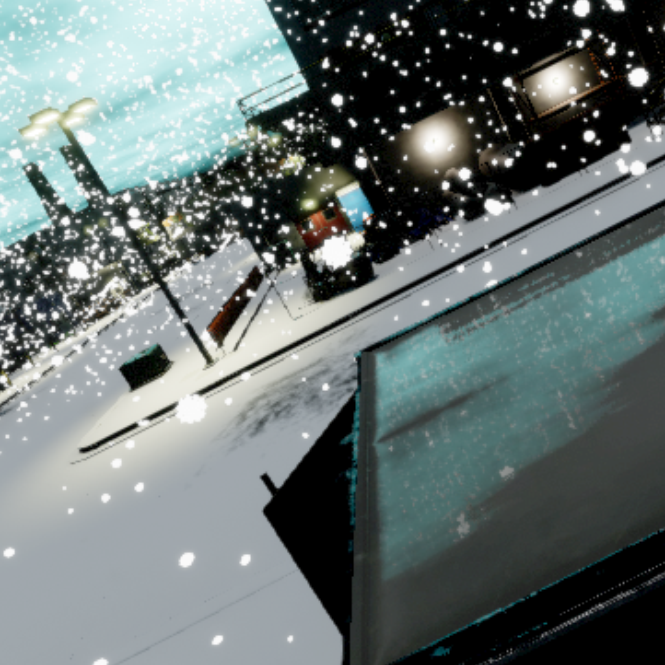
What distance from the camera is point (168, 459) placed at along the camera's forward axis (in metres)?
17.0

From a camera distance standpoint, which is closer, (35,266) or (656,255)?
(656,255)

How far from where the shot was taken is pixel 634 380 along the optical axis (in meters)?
2.27

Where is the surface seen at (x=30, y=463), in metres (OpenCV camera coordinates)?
(-10.83, 4.60, 24.82)

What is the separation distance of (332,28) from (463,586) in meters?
29.8

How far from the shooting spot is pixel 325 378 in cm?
1625

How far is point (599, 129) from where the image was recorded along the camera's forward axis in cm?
2028

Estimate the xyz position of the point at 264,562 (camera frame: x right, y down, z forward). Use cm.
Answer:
(-95, 353, 1008)

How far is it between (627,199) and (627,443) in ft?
56.0

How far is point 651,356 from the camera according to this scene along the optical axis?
2341 mm

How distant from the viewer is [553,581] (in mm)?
1701

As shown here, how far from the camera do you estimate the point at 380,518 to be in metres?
2.44

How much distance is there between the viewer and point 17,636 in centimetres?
1251

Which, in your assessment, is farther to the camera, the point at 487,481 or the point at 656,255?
the point at 656,255

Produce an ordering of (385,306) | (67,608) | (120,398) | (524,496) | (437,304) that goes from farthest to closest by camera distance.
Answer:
(120,398)
(385,306)
(437,304)
(67,608)
(524,496)

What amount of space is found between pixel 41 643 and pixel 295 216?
2940 cm

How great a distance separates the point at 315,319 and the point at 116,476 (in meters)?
7.62

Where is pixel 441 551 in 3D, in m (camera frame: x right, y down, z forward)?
(0.39, 0.73, 2.07)

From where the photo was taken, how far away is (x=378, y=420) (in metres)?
3.21

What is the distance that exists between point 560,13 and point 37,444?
101 ft

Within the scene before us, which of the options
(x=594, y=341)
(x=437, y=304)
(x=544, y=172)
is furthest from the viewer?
(x=544, y=172)

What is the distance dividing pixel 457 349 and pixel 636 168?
2.84 m

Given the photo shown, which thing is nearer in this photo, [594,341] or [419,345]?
[594,341]
